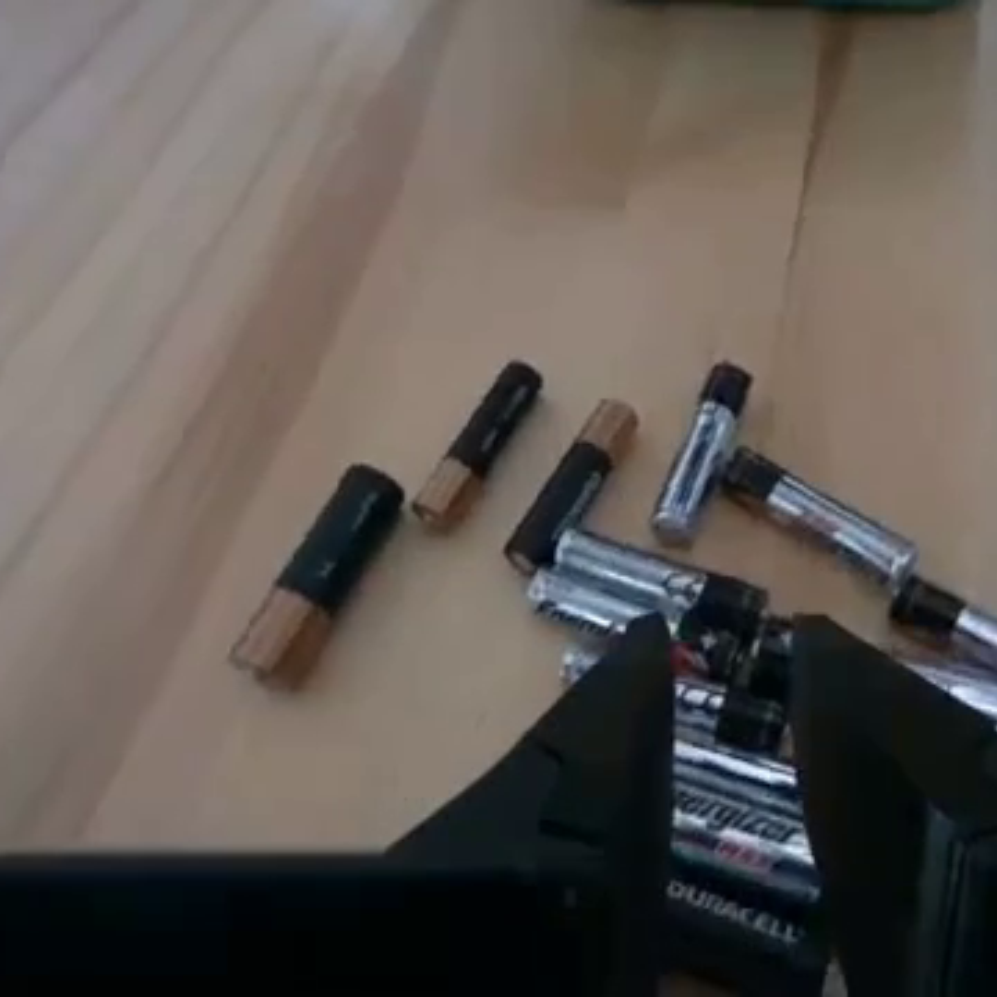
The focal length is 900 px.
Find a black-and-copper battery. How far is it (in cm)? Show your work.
Location: (278, 649)
Opposite edges: (259, 680), (388, 476)
Span in pixels = √((388 − 259)² + (680 − 476)²) = 241 px
Actual span ≈ 4.9 cm
Depth = focal length × actual span / span in pixels = 900 × 4.9 / 241 = 18.3 cm
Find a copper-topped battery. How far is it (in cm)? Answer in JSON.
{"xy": [599, 447], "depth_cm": 19.6}
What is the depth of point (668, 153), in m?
0.256
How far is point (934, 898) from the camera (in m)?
0.063
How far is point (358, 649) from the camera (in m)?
0.183
